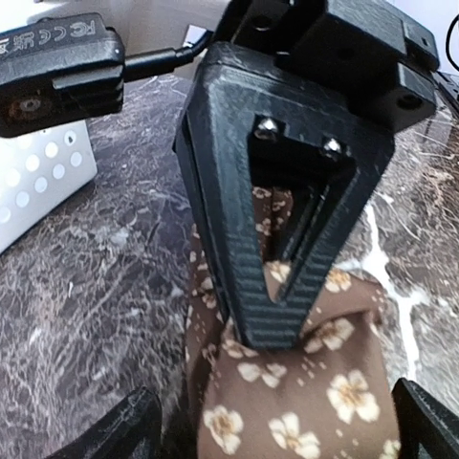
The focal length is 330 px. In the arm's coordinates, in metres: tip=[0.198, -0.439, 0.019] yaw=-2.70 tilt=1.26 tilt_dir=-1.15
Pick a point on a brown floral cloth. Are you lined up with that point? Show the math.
Brown floral cloth: at (314, 401)
Where the gripper would land, going straight down: (276, 404)
Offset right in the image ≈ 0.007 m
Offset up in the image ≈ -0.008 m
Image right, in the arm's axes = (cos(yaw), sin(yaw)) = (cos(-2.70), sin(-2.70)) = (-0.904, -0.427)
Image up, in the arm's axes = (-sin(yaw), cos(yaw)) = (0.427, -0.904)
Move = offset right · image right + offset up · image up = 0.007 · (-0.904, -0.427) + (-0.008) · (0.427, -0.904) = (-0.010, 0.004) m
Goal = tip + move = (0.198, -0.439) + (-0.010, 0.004) = (0.188, -0.435) m
Distance to move = √((-0.010)² + 0.004²) = 0.011 m
Lined up (within 0.02 m)? 0.011 < 0.02, so yes
